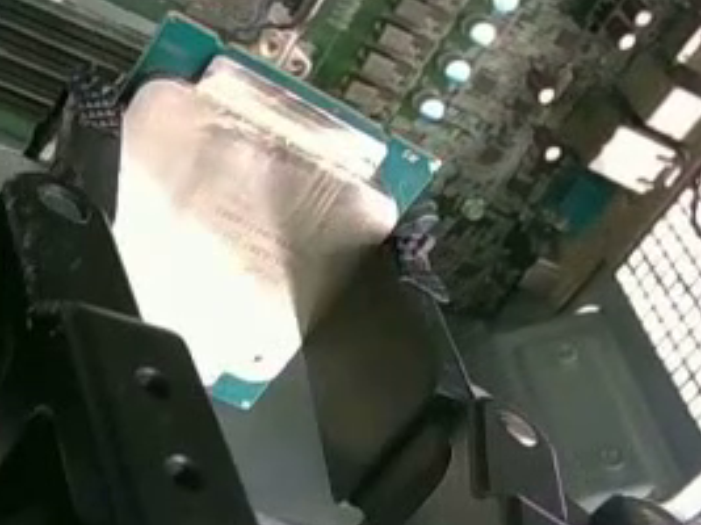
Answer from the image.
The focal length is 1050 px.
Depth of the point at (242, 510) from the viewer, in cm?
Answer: About 7.7 centimeters
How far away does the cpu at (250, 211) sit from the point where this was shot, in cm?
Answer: About 14.7 centimeters
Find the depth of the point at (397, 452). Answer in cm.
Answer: About 13.0 centimeters
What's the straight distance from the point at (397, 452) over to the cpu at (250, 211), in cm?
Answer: About 4.0 centimeters
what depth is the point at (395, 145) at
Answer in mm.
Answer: About 149 millimeters
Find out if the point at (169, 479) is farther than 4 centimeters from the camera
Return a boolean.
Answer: True
